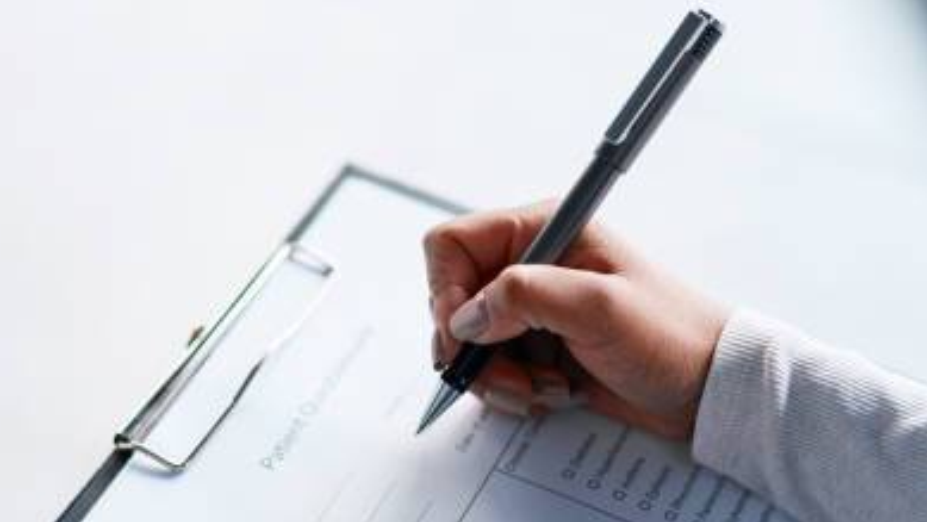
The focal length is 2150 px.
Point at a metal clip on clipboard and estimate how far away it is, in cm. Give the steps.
Pixel: (239, 358)
Opposite edges: (144, 456), (318, 253)
Apparent span = sqrt((318 - 144)^2 + (456 - 253)^2) = 267 px
Actual span ≈ 8.2 cm
Distance from the camera = focal length * actual span / apparent span = 2150 * 8.2 / 267 = 66.0 cm
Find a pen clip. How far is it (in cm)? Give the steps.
Pixel: (661, 84)
Opposite edges: (616, 158), (711, 15)
Apparent span = sqrt((711 - 616)^2 + (158 - 15)^2) = 172 px
Actual span ≈ 4.8 cm
Distance from the camera = focal length * actual span / apparent span = 2150 * 4.8 / 172 = 60.0 cm
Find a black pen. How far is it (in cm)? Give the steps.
Pixel: (596, 179)
Opposite edges: (415, 432), (711, 17)
Apparent span = sqrt((711 - 415)^2 + (432 - 17)^2) = 510 px
Actual span ≈ 14.5 cm
Distance from the camera = focal length * actual span / apparent span = 2150 * 14.5 / 510 = 61.1 cm
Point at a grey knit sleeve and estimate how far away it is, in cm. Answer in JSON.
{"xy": [875, 444], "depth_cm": 60.0}
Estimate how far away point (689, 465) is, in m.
0.631
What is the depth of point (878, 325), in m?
0.844
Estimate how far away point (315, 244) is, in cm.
68.3
